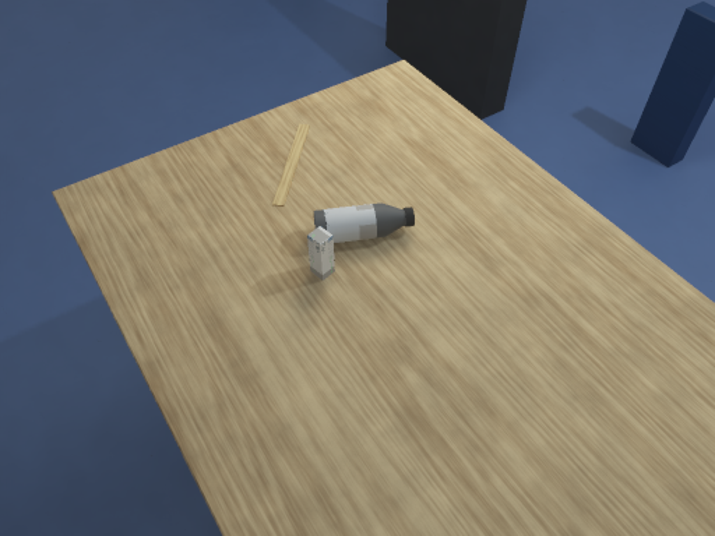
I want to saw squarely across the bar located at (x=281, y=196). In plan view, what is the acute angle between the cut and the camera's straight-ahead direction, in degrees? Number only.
81
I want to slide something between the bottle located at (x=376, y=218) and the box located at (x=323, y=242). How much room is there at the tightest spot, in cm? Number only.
2.1
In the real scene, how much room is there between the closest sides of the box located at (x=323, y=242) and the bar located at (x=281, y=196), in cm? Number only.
13.6
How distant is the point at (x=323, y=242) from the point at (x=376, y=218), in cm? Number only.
11.2
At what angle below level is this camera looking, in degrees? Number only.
50
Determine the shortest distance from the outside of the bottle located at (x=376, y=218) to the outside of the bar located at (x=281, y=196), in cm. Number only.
7.2
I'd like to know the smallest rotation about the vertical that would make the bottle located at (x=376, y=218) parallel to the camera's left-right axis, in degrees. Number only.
9
